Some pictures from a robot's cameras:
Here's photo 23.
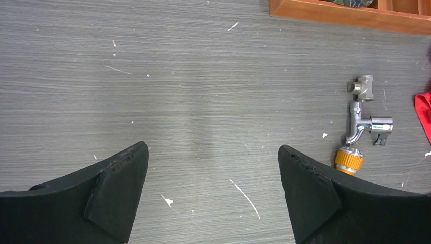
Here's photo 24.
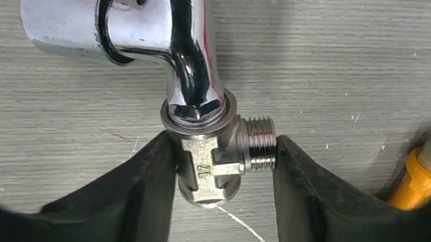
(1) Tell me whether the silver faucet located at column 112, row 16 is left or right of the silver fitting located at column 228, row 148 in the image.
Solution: Left.
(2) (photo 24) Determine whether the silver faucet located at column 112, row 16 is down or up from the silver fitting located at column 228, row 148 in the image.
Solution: Up.
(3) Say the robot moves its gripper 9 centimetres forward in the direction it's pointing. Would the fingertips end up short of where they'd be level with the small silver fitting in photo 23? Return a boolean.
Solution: True
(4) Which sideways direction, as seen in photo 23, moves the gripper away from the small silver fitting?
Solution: Left.
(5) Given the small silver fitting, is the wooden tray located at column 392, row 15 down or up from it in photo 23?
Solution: Up.
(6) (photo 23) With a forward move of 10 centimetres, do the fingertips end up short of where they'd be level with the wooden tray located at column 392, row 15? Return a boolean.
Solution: True
